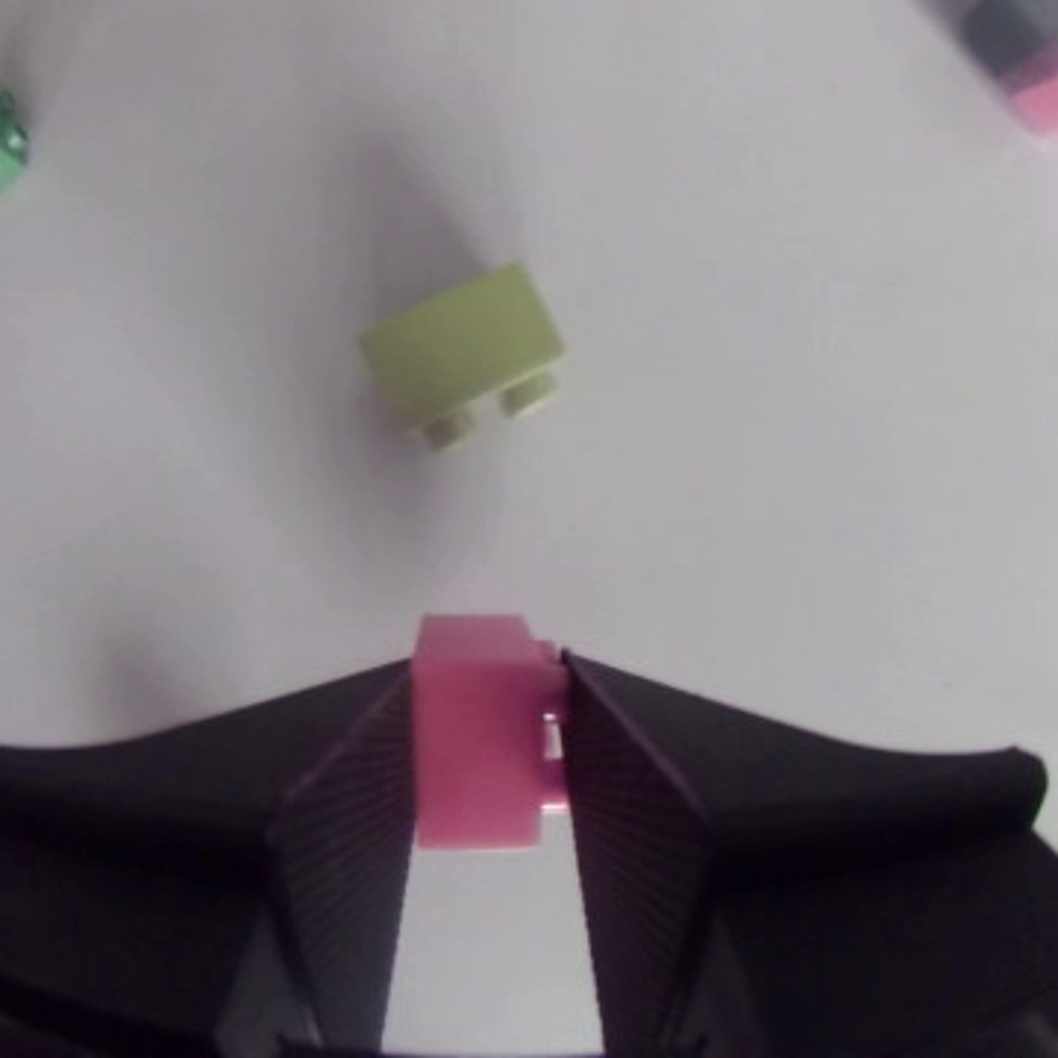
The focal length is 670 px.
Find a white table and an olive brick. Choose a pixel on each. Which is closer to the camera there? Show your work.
White table: pixel (912, 442), depth ~ 14.6 cm
Olive brick: pixel (465, 354), depth ~ 10.9 cm
Depths: 10.9 < 14.6
Closer: olive brick
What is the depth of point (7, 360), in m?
0.134
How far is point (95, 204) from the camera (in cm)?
13.5
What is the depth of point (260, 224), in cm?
13.7
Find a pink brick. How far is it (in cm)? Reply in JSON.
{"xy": [477, 771], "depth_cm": 9.4}
